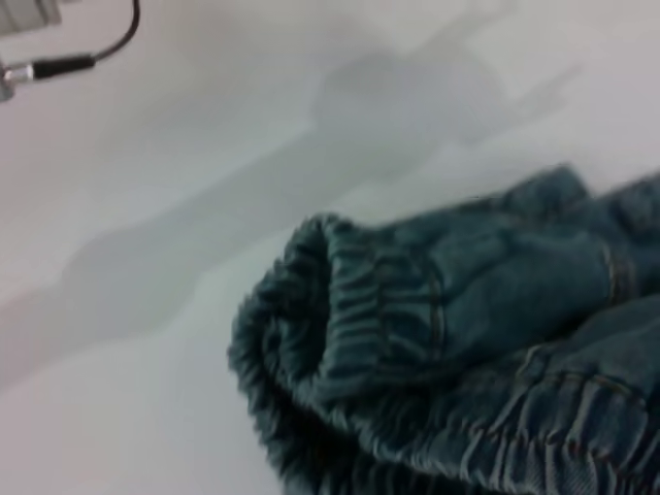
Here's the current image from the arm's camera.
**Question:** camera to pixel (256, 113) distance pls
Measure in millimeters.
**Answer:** Around 420 mm

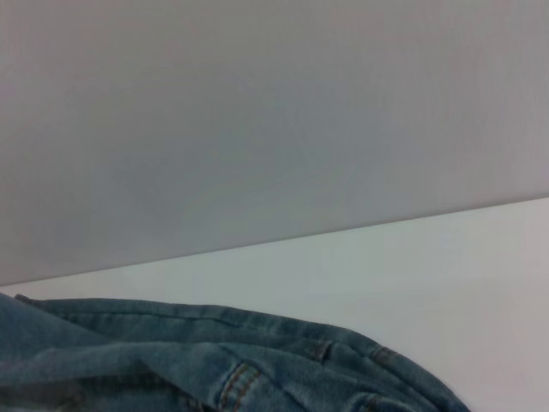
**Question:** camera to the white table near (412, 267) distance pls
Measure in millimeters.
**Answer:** Around 343 mm

